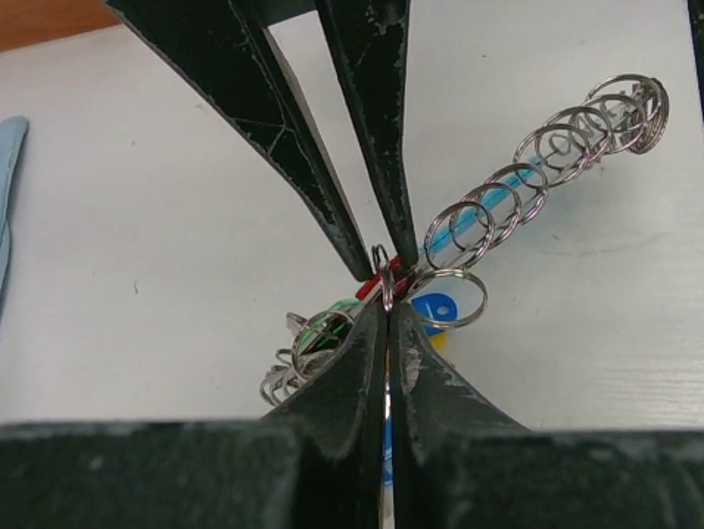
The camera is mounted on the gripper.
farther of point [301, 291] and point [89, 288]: point [89, 288]
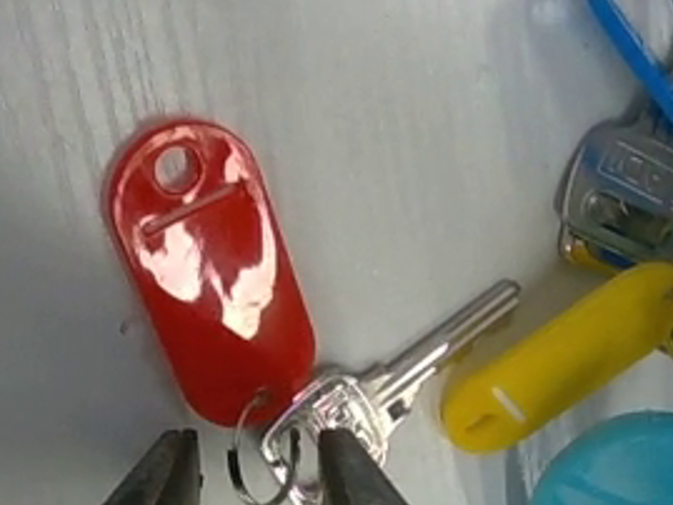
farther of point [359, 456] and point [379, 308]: point [379, 308]
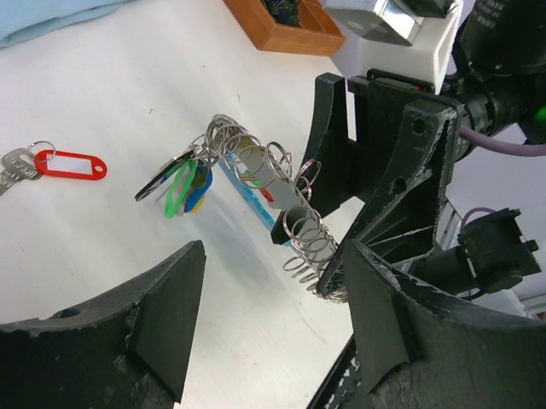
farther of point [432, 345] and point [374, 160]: point [374, 160]
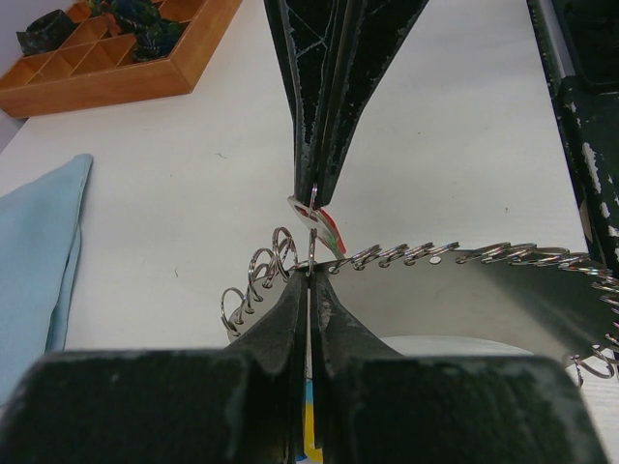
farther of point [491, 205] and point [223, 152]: point [223, 152]
